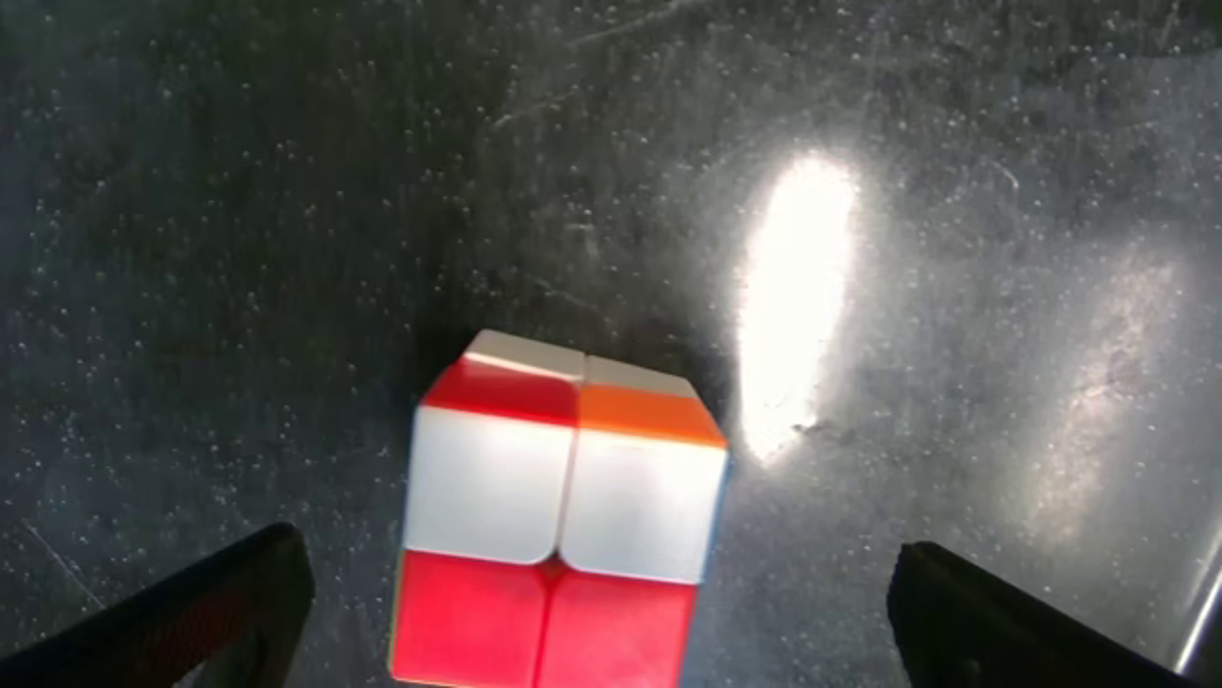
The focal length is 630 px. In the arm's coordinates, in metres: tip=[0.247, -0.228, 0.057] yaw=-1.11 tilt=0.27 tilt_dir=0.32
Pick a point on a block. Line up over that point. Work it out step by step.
Block: at (493, 430)
Where the gripper would land: (608, 510)
Error right in the image ~ -0.019 m
Error up in the image ~ 0.015 m
Image right, in the arm's axes = (cos(yaw), sin(yaw)) = (cos(-1.11), sin(-1.11)) = (0.445, -0.896)
Image up, in the arm's axes = (-sin(yaw), cos(yaw)) = (0.896, 0.445)
Move = error right * image right + error up * image up = -0.019 * (0.445, -0.896) + 0.015 * (0.896, 0.445) = (0.005, 0.024) m
Target = tip + move = (0.247, -0.228) + (0.005, 0.024) = (0.252, -0.204) m
Distance to move = sqrt(0.005**2 + 0.024**2) = 0.025 m
Lined up before moving (within 0.02 m)? 0.025 >= 0.02, so no
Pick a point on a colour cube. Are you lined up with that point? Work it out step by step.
Colour cube: at (566, 474)
Where the gripper would land: (608, 510)
Error right in the image ~ -0.007 m
Error up in the image ~ 0.007 m
Image right, in the arm's axes = (cos(yaw), sin(yaw)) = (cos(-1.11), sin(-1.11)) = (0.445, -0.896)
Image up, in the arm's axes = (-sin(yaw), cos(yaw)) = (0.896, 0.445)
Move = error right * image right + error up * image up = -0.007 * (0.445, -0.896) + 0.007 * (0.896, 0.445) = (0.003, 0.009) m
Target = tip + move = (0.247, -0.228) + (0.003, 0.009) = (0.250, -0.219) m
Distance to move = sqrt(0.003**2 + 0.009**2) = 0.009 m
Lined up (within 0.02 m)? 0.009 < 0.02, so yes
